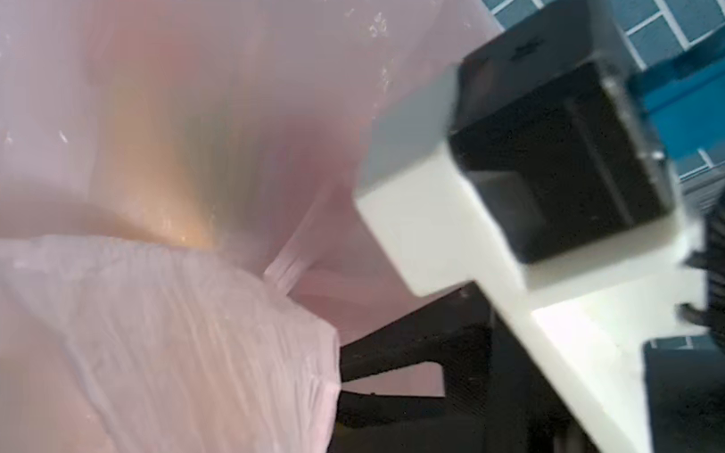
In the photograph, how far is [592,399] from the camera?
11.9 cm

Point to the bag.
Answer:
(33, 116)

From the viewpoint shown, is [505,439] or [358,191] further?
[505,439]

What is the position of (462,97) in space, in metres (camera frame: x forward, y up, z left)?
(0.109, 0.019, -0.015)

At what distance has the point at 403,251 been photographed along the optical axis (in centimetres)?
11.3

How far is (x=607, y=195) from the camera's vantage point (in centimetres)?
10.4

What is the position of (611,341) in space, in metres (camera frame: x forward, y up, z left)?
(0.127, -0.023, -0.048)

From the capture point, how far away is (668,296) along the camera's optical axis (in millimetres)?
127

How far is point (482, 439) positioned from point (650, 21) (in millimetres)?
713

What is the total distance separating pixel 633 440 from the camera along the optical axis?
12.4 cm

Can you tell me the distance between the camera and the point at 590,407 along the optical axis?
12.0 centimetres

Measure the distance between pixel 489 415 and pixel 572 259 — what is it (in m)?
0.046

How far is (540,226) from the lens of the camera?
109 mm

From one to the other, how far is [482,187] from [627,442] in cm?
5.9

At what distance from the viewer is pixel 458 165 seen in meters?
0.105
